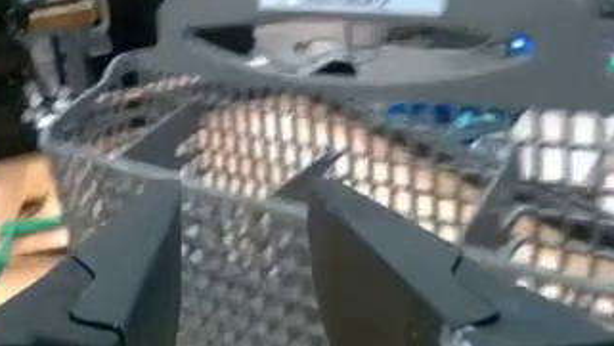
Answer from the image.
viewer distance to the point at (393,41) - 10.1 inches
the point at (354,302) distance from lens - 3.5 inches
farther of the point at (442,310) and the point at (331,207) - the point at (331,207)
camera depth of the point at (102,255) - 2.9 inches
the point at (394,278) depth from viewpoint - 3.0 inches
